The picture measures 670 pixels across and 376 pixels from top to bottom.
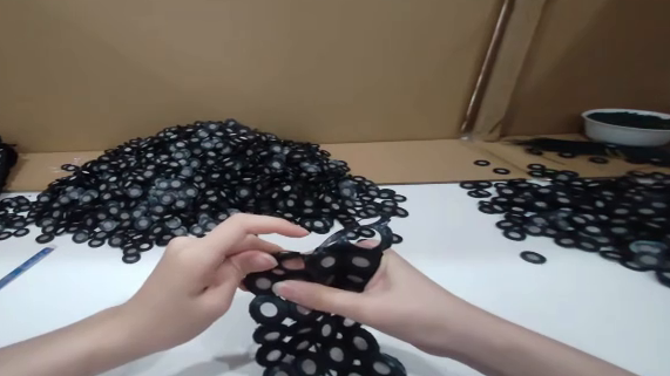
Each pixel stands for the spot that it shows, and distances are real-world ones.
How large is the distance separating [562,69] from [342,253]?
24.16 inches

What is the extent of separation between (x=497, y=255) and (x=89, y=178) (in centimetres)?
48.8

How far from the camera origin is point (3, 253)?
332mm

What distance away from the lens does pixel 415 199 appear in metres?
0.530

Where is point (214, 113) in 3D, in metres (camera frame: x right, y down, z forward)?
(-0.206, -0.172, 0.614)

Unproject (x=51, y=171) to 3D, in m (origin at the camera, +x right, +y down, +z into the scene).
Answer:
(-0.455, -0.031, 0.504)

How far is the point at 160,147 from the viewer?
1.572 ft

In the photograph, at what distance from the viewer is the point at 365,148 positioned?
68.5 centimetres

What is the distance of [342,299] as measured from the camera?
23.9 centimetres

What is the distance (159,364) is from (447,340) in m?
0.190

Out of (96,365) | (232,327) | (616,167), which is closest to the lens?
(96,365)

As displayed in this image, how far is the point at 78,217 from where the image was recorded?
0.394m

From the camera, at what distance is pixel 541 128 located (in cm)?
75.2

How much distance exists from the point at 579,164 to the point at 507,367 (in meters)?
0.509

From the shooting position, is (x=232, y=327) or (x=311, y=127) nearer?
(x=232, y=327)

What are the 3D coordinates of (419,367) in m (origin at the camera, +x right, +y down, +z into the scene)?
(0.050, 0.162, 0.301)

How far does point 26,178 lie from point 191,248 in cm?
48.6

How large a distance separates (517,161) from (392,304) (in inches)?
19.27

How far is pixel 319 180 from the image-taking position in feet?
1.655

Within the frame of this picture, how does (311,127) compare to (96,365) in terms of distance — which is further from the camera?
(311,127)

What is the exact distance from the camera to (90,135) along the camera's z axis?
22.64 inches

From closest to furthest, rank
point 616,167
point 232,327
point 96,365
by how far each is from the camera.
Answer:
point 96,365
point 232,327
point 616,167
